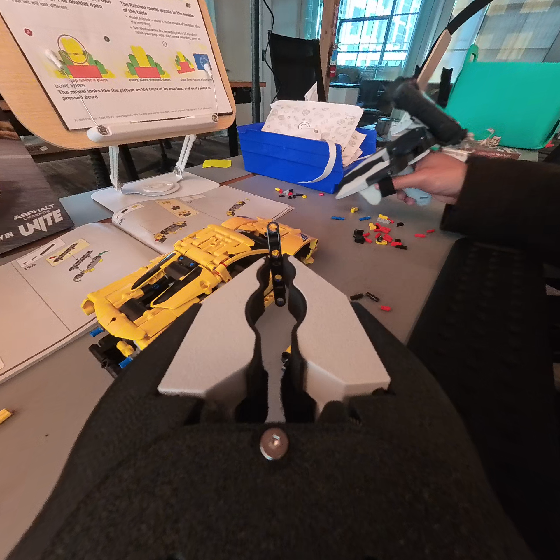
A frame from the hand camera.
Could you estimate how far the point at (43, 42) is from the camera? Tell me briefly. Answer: 28.9 centimetres.
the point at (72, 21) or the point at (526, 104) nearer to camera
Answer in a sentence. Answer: The point at (72, 21) sits closer.
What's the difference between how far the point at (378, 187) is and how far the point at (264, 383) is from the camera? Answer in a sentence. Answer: The point at (378, 187) is 19.9 centimetres farther back.
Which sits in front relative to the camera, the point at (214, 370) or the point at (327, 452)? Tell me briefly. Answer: Should be the point at (327, 452).
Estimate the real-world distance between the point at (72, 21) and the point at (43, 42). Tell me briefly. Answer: Roughly 5.1 centimetres in a straight line.
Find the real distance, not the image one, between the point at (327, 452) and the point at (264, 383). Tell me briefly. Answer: Around 16.2 centimetres.
